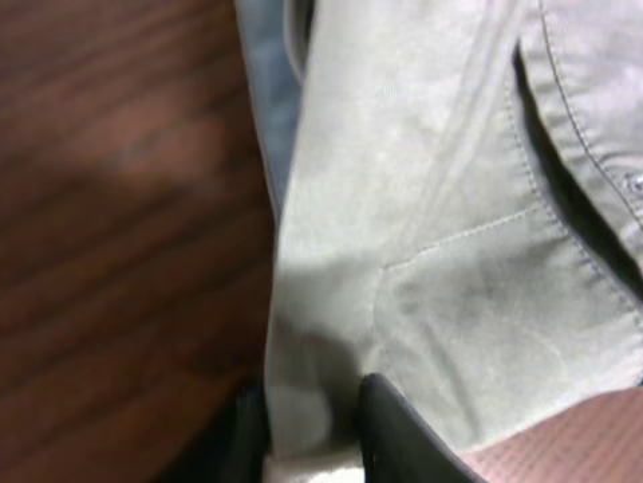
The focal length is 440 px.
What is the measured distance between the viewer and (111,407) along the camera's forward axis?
0.102 metres

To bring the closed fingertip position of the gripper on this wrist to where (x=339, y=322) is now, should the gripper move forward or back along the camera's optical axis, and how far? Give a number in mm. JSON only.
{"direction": "forward", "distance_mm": 22}

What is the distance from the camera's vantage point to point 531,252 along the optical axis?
13.6 centimetres

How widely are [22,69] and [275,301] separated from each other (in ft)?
0.282

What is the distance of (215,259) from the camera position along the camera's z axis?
113 millimetres

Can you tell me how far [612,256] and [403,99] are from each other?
85mm

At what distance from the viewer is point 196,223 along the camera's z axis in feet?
0.370

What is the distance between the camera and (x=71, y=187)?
106 millimetres

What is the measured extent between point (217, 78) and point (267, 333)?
0.071m

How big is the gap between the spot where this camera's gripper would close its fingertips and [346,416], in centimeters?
2.1

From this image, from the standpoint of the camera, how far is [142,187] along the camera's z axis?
11.0 cm

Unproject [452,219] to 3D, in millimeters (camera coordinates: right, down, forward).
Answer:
(40, -7, 133)

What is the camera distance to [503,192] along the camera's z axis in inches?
5.47

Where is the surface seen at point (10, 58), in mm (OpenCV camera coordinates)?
(-77, -45, 106)

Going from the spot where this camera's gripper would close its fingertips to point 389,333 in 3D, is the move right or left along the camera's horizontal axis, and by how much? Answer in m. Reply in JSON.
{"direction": "right", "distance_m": 0.021}

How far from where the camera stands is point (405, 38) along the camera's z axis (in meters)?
0.127

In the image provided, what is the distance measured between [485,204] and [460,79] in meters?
0.039

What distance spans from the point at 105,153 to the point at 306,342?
70 millimetres

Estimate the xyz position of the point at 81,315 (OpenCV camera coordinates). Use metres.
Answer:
(-0.058, 0.018, 0.103)

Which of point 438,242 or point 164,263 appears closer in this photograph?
point 164,263

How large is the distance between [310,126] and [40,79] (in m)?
0.069

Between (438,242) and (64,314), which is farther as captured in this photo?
(438,242)

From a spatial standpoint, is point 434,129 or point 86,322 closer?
point 86,322

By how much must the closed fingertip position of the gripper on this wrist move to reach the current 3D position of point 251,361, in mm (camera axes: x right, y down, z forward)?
(-16, -3, 17)

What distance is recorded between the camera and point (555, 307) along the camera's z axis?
0.436ft
